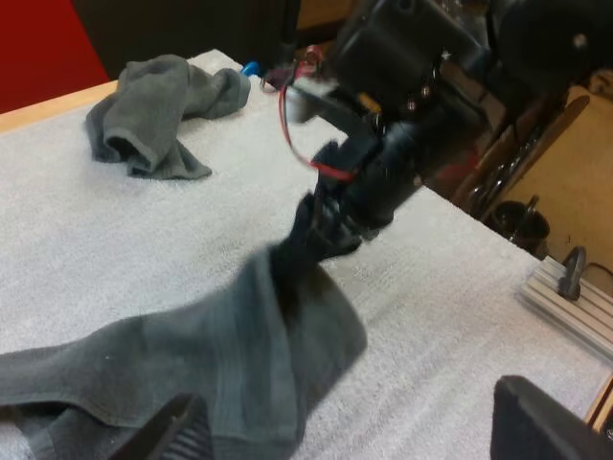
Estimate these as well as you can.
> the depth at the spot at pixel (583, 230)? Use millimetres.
1502
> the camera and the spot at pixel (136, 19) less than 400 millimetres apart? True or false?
False
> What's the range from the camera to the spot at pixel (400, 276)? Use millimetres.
554
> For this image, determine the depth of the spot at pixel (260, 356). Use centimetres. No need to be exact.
46
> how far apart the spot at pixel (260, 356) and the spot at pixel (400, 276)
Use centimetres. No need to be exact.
17
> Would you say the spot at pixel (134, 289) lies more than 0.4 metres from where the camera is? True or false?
True
